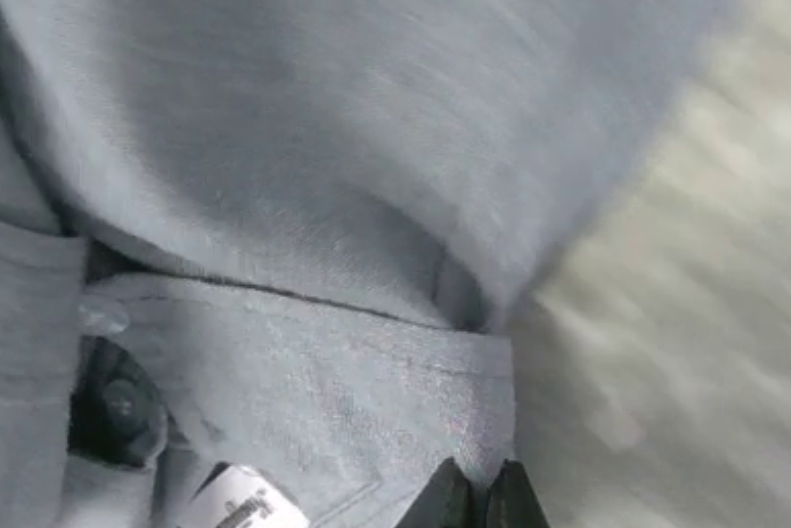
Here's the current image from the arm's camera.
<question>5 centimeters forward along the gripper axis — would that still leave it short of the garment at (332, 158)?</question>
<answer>no</answer>
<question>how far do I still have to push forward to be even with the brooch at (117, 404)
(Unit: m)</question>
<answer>0.020 meters in the pointing direction.</answer>
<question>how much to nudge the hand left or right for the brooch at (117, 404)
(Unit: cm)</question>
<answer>Something like 7.6 centimeters left.</answer>
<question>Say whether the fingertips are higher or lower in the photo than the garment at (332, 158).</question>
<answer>The fingertips are lower in the photo.</answer>
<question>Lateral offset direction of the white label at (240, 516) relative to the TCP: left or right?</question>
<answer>Pretty sure it's left.</answer>
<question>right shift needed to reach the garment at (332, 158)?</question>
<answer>no</answer>
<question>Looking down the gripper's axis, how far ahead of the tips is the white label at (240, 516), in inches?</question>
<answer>About 0.3 inches.</answer>
